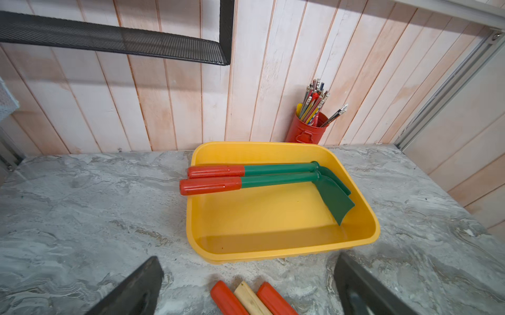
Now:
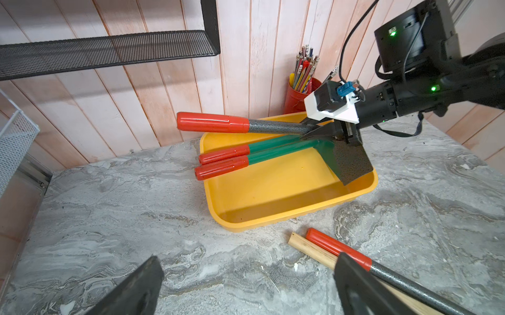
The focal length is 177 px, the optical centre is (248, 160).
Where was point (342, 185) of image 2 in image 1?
[338, 229]
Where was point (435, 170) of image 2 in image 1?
[437, 231]
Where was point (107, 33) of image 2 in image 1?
[119, 24]
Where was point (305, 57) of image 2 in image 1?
[315, 90]
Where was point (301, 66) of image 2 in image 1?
[311, 98]
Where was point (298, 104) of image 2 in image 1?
[302, 135]
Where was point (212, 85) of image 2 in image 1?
[218, 99]
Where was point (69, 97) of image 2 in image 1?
[64, 80]
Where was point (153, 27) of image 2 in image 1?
[167, 30]
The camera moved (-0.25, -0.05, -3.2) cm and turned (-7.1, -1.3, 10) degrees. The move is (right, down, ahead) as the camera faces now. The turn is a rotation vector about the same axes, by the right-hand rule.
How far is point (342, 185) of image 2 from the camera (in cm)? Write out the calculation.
Match in image 1: (338, 229)
Lens distortion: small, but non-square pixels can throw off triangulation
Estimated depth ≈ 42.1 cm
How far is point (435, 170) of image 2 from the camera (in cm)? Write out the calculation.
Match in image 1: (437, 231)
Lens distortion: small, but non-square pixels can throw off triangulation
Estimated depth ≈ 46.0 cm
